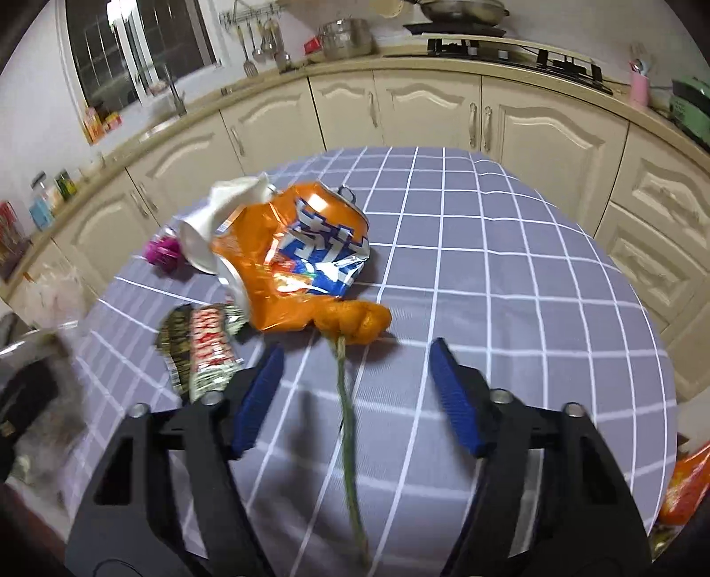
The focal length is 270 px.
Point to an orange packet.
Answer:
(686,493)

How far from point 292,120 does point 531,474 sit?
132.9cm

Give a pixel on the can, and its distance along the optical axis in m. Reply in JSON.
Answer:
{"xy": [289, 258], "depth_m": 0.158}

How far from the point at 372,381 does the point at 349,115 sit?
1.119 m

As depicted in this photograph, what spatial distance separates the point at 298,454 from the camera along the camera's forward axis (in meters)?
0.113

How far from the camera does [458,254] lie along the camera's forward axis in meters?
0.182

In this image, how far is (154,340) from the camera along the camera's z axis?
0.583 ft

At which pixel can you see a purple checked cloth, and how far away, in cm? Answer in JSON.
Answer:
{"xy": [489, 289], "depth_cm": 15.8}

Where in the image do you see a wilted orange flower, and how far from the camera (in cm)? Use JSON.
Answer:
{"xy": [356, 325], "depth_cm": 12.3}

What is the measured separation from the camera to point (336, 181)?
28.1cm

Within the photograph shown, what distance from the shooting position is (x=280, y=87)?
0.954m

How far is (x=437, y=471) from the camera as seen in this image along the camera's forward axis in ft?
0.318

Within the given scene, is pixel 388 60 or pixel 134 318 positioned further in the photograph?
pixel 388 60

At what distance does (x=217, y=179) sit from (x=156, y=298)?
0.965 metres

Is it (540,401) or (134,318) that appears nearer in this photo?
(540,401)

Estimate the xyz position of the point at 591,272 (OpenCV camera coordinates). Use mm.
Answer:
(171, -2, 145)

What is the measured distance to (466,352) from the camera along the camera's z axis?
134 millimetres

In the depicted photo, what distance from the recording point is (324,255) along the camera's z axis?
6.28 inches

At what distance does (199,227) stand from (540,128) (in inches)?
29.39

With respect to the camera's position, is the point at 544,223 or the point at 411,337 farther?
the point at 544,223

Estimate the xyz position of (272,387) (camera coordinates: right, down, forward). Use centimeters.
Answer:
(-3.3, 4.4, 9.7)
